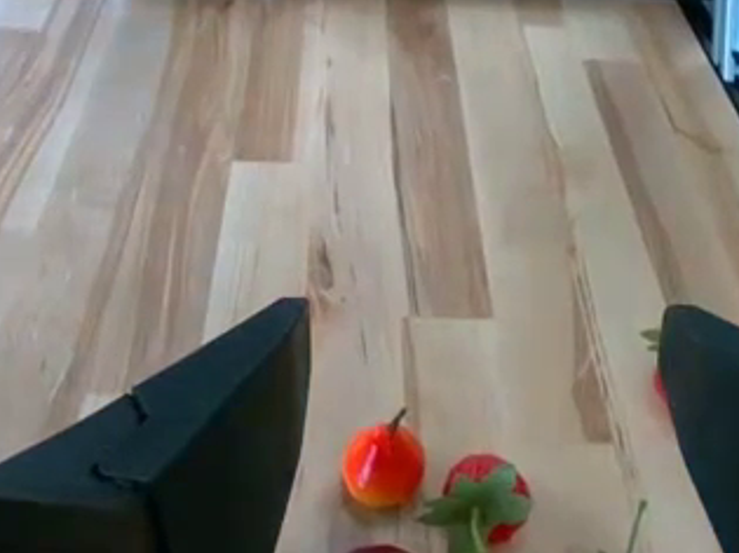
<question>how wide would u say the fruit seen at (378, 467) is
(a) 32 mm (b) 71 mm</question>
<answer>a</answer>
